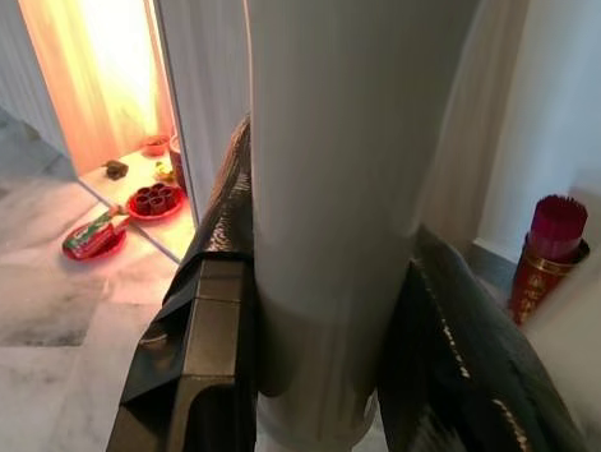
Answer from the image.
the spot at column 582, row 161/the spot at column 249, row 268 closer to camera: The spot at column 249, row 268.
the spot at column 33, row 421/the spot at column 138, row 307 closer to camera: The spot at column 33, row 421.
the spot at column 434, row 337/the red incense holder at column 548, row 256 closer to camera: The spot at column 434, row 337.
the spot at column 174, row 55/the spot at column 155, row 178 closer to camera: The spot at column 174, row 55.
